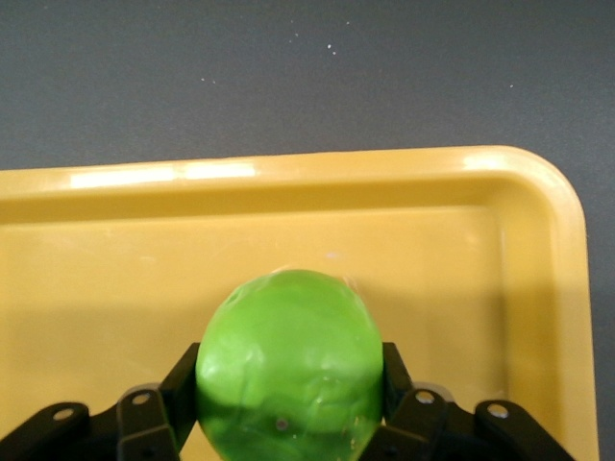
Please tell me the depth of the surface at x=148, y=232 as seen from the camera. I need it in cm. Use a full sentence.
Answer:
The range from the camera to the surface at x=148, y=232 is 20.0 cm.
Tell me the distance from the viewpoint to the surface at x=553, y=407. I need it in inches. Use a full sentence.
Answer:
The estimated depth of the surface at x=553, y=407 from the camera is 6.5 in.
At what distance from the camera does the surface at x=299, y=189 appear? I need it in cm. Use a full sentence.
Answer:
In camera coordinates, the surface at x=299, y=189 has a depth of 18.0 cm.
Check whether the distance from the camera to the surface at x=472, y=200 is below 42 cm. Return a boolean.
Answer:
True
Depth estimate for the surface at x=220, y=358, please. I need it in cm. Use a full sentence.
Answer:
The depth of the surface at x=220, y=358 is 12.7 cm.
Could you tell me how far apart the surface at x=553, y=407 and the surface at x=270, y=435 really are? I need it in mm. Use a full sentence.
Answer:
The vector from the surface at x=553, y=407 to the surface at x=270, y=435 has a length of 129 mm.
